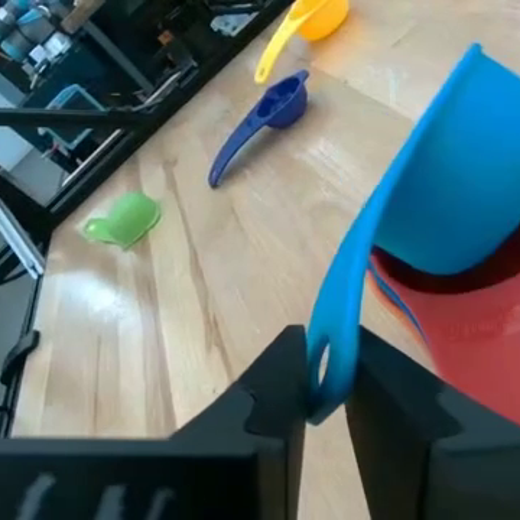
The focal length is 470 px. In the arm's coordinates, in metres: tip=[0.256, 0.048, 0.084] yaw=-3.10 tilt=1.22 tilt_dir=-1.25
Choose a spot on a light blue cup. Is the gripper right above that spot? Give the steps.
Light blue cup: pixel (474, 172)
Where the gripper would land: (479, 470)
Error right in the image ≈ 0.045 m
Error up in the image ≈ 0.034 m
Image right, in the arm's axes = (cos(yaw), sin(yaw)) = (cos(-3.10), sin(-3.10)) = (-0.999, -0.042)
Image up, in the arm's axes = (-sin(yaw), cos(yaw)) = (0.042, -0.999)
Move = error right × image right + error up × image up = 0.045 × (-0.999, -0.042) + 0.034 × (0.042, -0.999) = (-0.044, -0.036) m
New position = tip + move = (0.256, 0.048) + (-0.044, -0.036) = (0.212, 0.012) m
Length of the move = √((-0.044)² + (-0.036)²) = 0.057 m
Lined up (within 0.02 m)? 0.057 ≥ 0.02, so no
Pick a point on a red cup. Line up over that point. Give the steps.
Red cup: pixel (490, 340)
Where the gripper would land: (479, 470)
Error right in the image ≈ 0.029 m
Error up in the image ≈ 0.012 m
Image right, in the arm's axes = (cos(yaw), sin(yaw)) = (cos(-3.10), sin(-3.10)) = (-0.999, -0.042)
Image up, in the arm's axes = (-sin(yaw), cos(yaw)) = (0.042, -0.999)
Move = error right × image right + error up × image up = 0.029 × (-0.999, -0.042) + 0.012 × (0.042, -0.999) = (-0.028, -0.013) m
New position = tip + move = (0.256, 0.048) + (-0.028, -0.013) = (0.228, 0.035) m
Length of the move = √((-0.028)² + (-0.013)²) = 0.031 m
Already lined up (within 0.02 m)? 0.031 ≥ 0.02, so no
